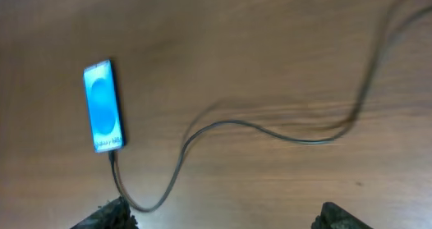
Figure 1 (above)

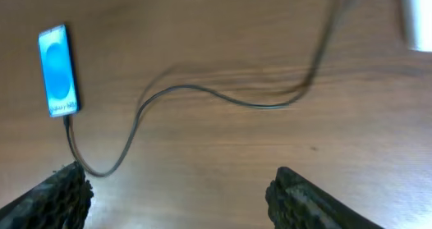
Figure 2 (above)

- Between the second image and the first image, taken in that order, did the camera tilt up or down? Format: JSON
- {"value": "up"}
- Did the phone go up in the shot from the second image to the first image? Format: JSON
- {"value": "no"}
